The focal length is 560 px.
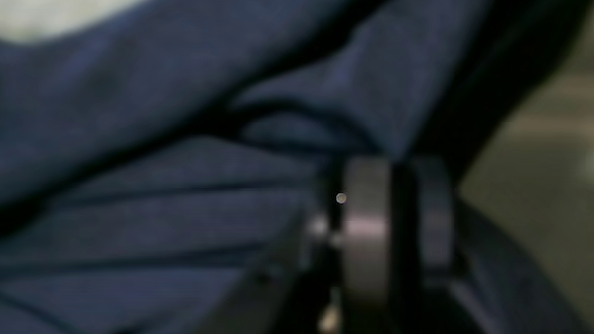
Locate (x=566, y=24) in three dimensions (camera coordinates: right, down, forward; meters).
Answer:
(0.066, -0.035, 0.133)

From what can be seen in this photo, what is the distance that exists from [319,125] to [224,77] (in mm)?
28

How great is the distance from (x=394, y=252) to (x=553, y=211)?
0.06 metres

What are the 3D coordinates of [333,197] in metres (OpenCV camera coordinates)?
(0.007, 0.006, 0.100)

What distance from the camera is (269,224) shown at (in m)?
0.15

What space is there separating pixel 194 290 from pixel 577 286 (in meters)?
0.10

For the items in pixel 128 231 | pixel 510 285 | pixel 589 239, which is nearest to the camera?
pixel 510 285

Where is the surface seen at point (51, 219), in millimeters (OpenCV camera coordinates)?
(-70, 16, 177)

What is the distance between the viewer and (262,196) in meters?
0.15

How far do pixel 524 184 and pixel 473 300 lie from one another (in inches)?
2.81

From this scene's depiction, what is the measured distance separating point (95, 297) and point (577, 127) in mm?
139

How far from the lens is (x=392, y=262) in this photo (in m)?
0.09

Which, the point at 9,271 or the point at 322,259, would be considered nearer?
the point at 322,259

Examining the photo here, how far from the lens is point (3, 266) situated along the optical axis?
18.0 centimetres

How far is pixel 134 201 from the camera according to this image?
16.8 cm

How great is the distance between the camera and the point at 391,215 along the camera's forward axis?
0.09 metres

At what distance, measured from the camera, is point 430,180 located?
0.10 meters

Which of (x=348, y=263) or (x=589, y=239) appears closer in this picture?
(x=348, y=263)

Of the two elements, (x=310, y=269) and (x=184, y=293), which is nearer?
(x=310, y=269)

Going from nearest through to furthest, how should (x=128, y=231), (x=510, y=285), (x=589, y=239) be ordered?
1. (x=510, y=285)
2. (x=589, y=239)
3. (x=128, y=231)

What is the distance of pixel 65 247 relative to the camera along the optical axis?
0.567ft

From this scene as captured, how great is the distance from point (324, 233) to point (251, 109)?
69 millimetres

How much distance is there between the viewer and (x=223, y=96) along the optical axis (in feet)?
0.51
